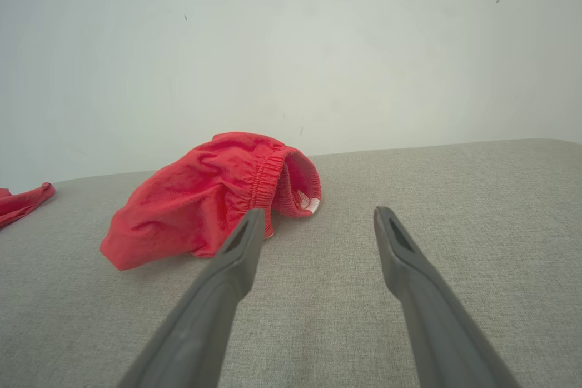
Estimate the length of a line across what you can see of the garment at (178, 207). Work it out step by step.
Real size ≈ 18.5 cm
Edge pixels: (108, 232), (310, 162)
Size in the image = √((310 − 108)² + (232 − 162)²) = 214 px
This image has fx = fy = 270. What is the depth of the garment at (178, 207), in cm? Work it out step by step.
Depth = focal length × real size / size in the image = 270 × 18.5 / 214 = 23.3 cm
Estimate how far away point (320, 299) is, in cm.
20.8
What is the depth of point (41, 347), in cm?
20.3
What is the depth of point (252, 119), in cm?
61.2
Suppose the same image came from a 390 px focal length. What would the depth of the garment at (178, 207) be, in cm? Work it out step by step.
Depth = focal length × real size / size in the image = 390 × 18.5 / 214 = 33.7 cm
